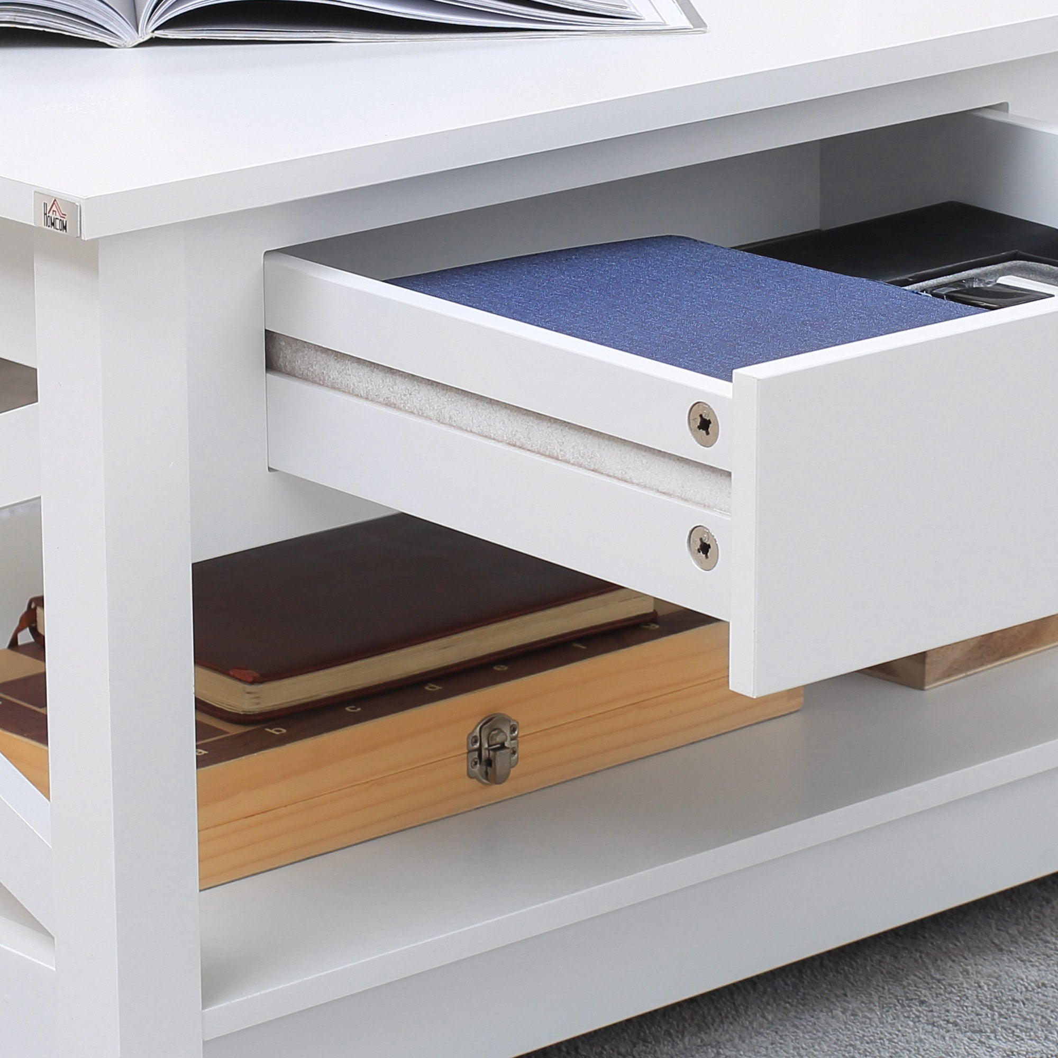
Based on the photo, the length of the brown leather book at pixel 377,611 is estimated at 23.6 cm.
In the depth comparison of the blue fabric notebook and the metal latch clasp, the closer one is the blue fabric notebook.
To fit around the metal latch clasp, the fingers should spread 1.9 cm.
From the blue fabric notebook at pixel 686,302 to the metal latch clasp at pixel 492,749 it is 24.8 cm.
